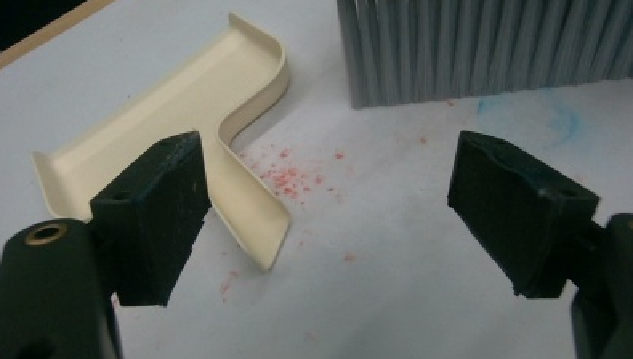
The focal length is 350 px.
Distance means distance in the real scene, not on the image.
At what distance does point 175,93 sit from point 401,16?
0.554 ft

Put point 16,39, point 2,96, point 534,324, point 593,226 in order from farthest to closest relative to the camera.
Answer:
point 16,39 > point 2,96 > point 534,324 > point 593,226

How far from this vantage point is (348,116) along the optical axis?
0.675ft

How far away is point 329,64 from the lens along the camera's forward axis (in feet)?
0.765

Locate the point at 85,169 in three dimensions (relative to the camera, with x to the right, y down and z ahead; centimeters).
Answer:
(-15.7, -0.7, 23.3)

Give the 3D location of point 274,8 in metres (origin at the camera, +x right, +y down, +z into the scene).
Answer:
(-0.035, -0.141, 0.285)

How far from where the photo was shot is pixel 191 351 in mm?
154

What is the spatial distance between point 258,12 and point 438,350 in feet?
0.898

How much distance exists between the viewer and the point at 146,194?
7.4 centimetres

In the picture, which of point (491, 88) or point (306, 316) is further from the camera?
point (491, 88)

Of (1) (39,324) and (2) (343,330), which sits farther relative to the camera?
(2) (343,330)

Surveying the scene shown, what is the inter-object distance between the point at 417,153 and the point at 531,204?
4.18 inches

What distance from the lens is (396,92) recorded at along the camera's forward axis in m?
0.196

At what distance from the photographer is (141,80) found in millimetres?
274

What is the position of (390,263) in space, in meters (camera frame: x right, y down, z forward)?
(0.033, 0.037, 0.156)

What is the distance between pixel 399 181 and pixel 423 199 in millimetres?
15

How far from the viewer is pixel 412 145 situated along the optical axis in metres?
0.185

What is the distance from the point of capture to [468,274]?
147mm

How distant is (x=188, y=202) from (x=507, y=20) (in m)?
0.165

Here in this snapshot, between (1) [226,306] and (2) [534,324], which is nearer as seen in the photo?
(2) [534,324]

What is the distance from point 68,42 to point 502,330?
1.394ft

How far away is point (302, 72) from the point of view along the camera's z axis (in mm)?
235

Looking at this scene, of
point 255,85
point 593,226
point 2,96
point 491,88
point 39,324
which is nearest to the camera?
point 39,324
